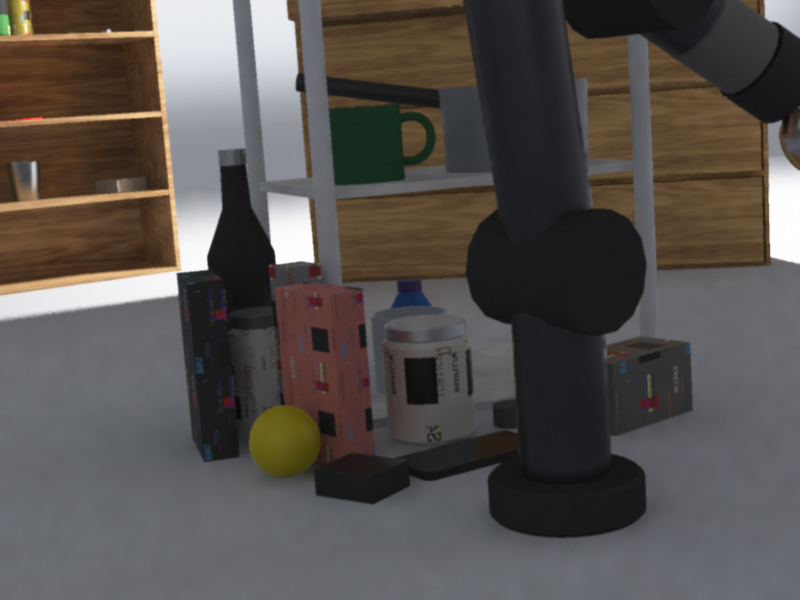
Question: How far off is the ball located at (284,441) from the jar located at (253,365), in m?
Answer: Looks like 0.18 m.

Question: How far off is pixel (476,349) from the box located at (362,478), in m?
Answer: Looks like 0.60 m.

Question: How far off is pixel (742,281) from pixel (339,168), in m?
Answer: Looks like 1.03 m.

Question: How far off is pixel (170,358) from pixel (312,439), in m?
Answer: Looks like 0.70 m.

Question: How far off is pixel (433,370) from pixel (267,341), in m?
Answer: Looks like 0.19 m.

